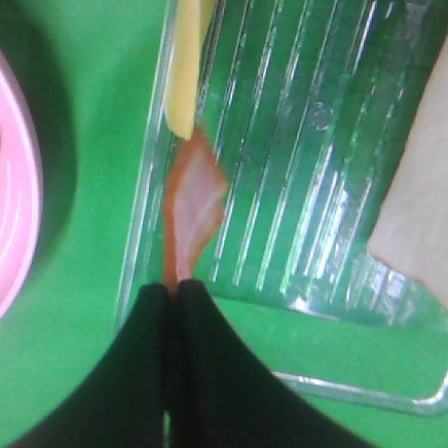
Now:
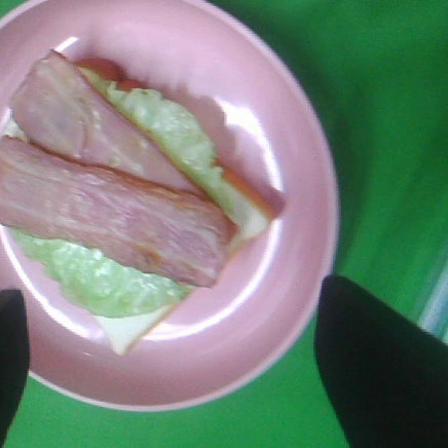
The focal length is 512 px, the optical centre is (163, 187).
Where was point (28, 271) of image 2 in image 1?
out of view
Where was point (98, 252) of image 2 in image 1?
out of view
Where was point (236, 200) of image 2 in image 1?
out of view
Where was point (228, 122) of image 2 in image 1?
out of view
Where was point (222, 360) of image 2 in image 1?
out of view
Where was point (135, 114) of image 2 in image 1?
out of view
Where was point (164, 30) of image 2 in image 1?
out of view
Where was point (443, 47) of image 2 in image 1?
out of view
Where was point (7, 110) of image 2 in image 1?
out of view
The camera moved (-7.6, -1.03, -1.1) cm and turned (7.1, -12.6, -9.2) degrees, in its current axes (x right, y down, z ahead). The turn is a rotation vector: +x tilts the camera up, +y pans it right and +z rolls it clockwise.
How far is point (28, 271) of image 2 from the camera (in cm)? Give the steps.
Match in image 1: out of view, so can't triangulate
Depth ≈ 29.2 cm
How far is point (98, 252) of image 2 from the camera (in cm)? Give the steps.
Match in image 1: out of view, so can't triangulate
Depth ≈ 25.1 cm
